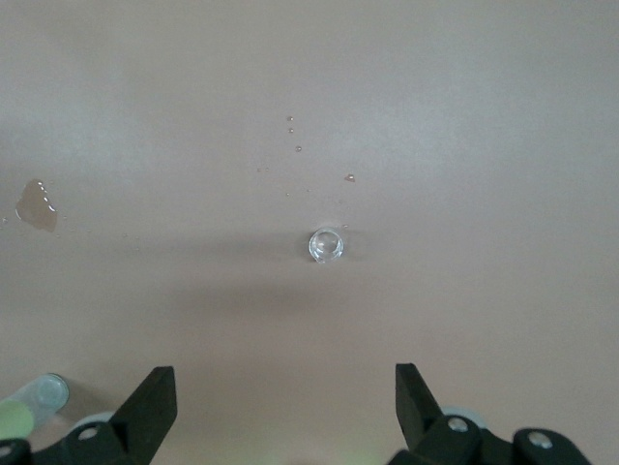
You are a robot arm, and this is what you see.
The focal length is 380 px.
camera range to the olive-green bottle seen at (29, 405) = 24.4 inches
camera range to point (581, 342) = 24.1 inches
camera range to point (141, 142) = 24.4 inches
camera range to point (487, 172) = 23.0 inches
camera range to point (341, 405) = 25.9 inches
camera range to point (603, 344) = 24.0 inches
